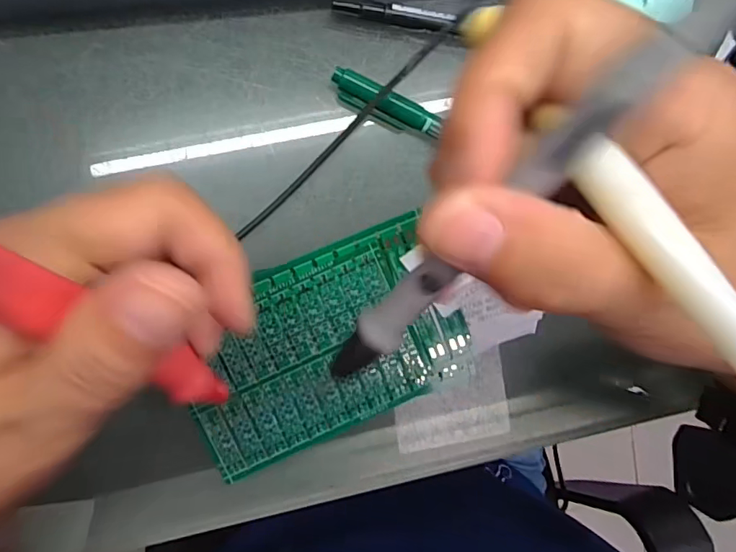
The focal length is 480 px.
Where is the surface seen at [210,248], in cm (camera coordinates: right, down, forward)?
(-4.0, -0.7, 12.0)

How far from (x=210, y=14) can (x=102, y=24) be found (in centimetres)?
5.0

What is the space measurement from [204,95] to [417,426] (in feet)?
0.67

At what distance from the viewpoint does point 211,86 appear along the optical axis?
226mm

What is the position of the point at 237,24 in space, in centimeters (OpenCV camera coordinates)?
(-6.3, -12.1, 22.7)

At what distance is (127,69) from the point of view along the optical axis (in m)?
0.22

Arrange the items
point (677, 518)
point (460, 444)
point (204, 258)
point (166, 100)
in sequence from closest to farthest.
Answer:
point (204, 258), point (166, 100), point (460, 444), point (677, 518)

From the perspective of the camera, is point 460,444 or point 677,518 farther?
point 677,518

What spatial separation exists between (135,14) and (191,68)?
0.111 feet

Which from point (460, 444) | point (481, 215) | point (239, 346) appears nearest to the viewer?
point (481, 215)

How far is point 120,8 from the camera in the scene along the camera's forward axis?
213 mm

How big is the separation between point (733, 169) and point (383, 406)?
14.9 cm

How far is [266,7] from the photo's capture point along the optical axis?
22.7 cm

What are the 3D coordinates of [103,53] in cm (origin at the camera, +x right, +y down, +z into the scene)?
(-12.4, -10.4, 21.6)

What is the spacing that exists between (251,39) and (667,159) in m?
0.19

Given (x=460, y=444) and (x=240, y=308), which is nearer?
(x=240, y=308)

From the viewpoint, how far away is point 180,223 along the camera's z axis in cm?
11.3

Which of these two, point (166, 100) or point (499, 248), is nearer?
point (499, 248)

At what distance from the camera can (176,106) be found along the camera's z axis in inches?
8.81

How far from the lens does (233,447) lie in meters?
0.20

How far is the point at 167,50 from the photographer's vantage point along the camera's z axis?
22.3 centimetres

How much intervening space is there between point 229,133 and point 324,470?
0.631 ft

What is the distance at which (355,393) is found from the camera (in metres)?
0.21
